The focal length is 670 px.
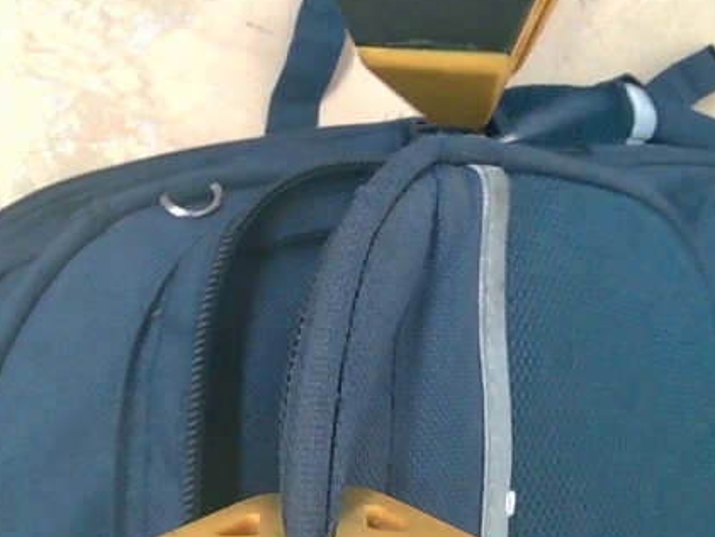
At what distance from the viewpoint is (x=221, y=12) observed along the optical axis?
0.31m

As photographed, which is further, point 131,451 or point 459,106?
point 459,106

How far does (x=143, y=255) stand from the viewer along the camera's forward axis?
0.14 metres

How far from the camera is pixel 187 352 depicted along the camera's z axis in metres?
0.13

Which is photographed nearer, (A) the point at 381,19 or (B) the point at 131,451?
(B) the point at 131,451

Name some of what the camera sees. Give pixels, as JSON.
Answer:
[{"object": "small metal ring", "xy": [189, 199]}]

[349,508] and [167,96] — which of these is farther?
[167,96]

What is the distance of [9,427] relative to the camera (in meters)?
0.13

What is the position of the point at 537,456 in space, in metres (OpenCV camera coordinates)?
(0.035, 0.037, 0.132)

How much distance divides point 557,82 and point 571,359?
10.69 inches

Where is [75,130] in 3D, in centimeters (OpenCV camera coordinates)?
(-11.4, -5.6, 26.4)

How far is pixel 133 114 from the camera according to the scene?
0.28 m

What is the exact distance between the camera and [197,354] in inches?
4.98

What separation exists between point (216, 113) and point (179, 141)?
0.076ft

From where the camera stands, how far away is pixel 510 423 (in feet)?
0.43

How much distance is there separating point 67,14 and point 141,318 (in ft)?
0.67

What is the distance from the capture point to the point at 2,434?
13.3 cm
